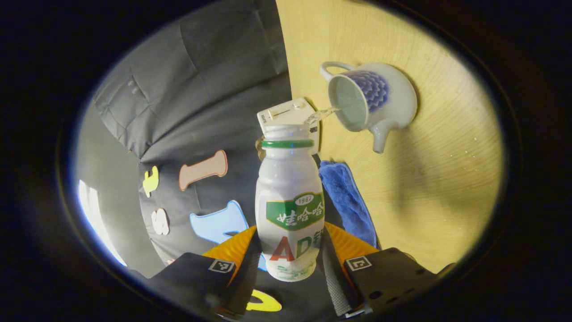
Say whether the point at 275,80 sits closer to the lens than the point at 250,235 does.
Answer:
no
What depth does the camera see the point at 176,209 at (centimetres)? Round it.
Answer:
56 cm
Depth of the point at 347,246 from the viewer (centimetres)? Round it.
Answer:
8 cm
